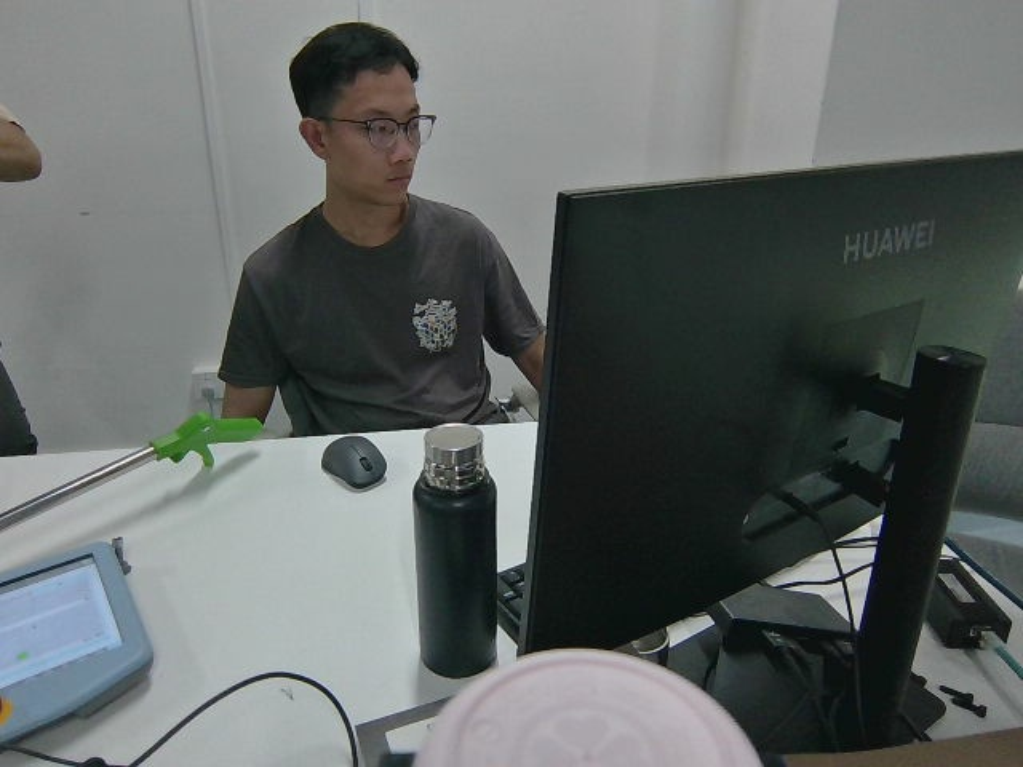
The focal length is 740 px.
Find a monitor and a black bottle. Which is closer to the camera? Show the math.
Monitor: pixel (726, 312), depth: about 42.9 cm
Black bottle: pixel (456, 491), depth: about 59.6 cm
Comparison: 42.9 < 59.6
Closer: monitor
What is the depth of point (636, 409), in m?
0.424
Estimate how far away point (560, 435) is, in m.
0.404
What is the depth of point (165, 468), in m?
0.985
